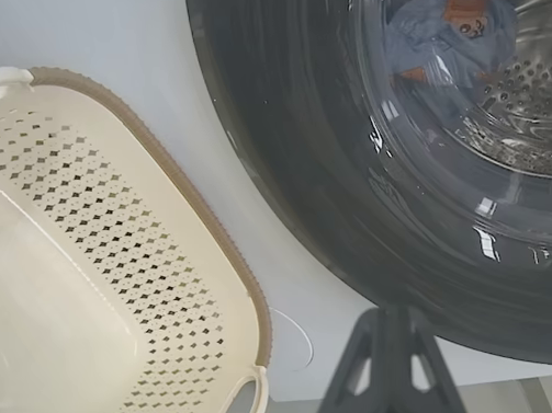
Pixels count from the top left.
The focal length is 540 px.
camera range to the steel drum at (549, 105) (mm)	378
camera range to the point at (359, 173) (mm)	356
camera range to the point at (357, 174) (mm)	357
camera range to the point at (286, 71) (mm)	335
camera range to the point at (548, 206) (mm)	367
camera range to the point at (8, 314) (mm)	461
